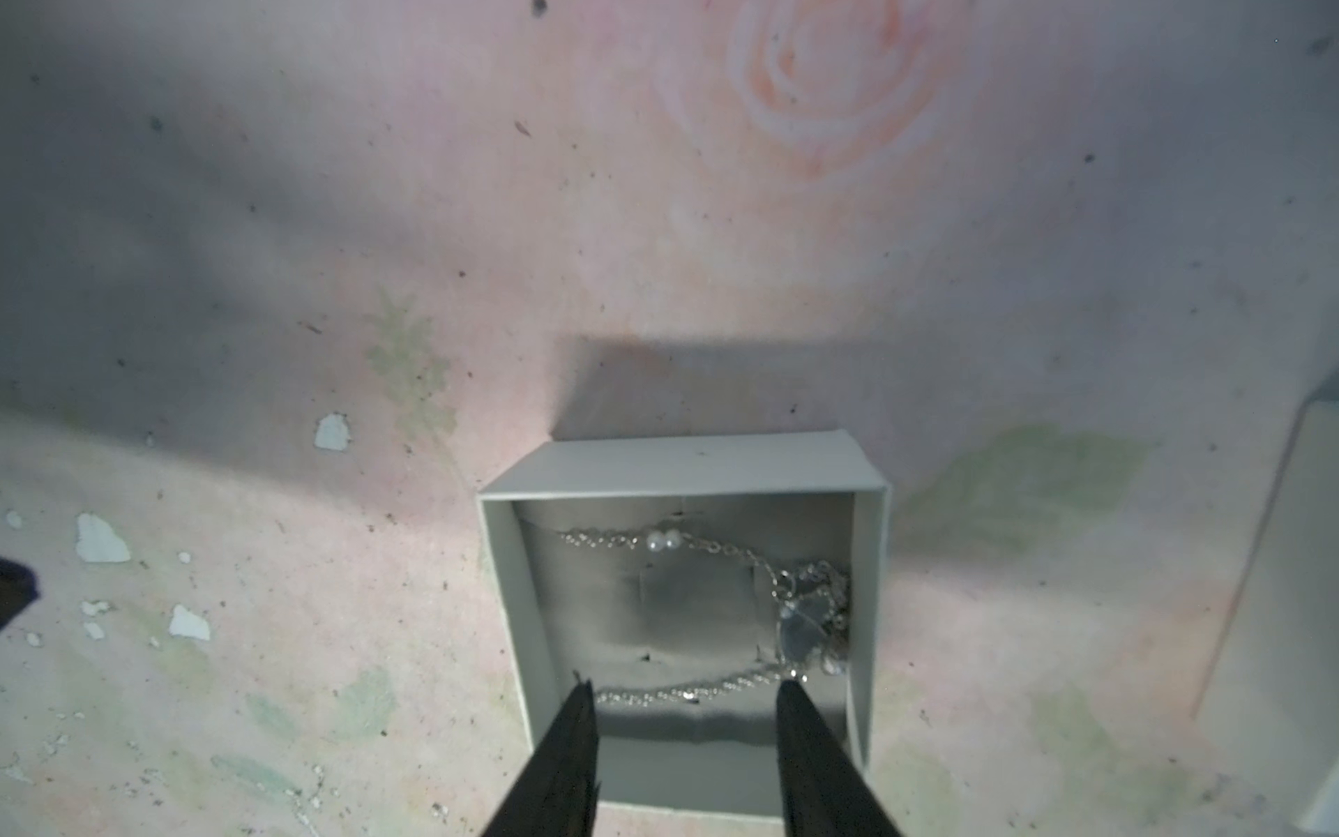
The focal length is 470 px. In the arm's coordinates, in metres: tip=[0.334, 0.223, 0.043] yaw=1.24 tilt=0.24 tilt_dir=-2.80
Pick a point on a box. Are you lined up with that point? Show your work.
Box: pixel (625, 617)
Spot straight below the gripper: (695, 613)
Gap right in the picture: about -0.019 m
Gap up in the picture: about -0.003 m
Picture right, in the arm's axes = (cos(yaw), sin(yaw)) = (cos(1.24), sin(1.24)) = (0.325, 0.946)
Picture up, in the arm's axes = (-sin(yaw), cos(yaw)) = (-0.946, 0.325)
Move = gap right * picture right + gap up * picture up = -0.019 * (0.325, 0.946) + (-0.003) * (-0.946, 0.325) = (-0.003, -0.019) m
Goal = tip + move = (0.334, 0.223) + (-0.003, -0.019) = (0.331, 0.204) m
Distance to move = sqrt((-0.003)^2 + (-0.019)^2) = 0.019 m
Lined up (within 0.02 m)? 0.019 < 0.02, so yes
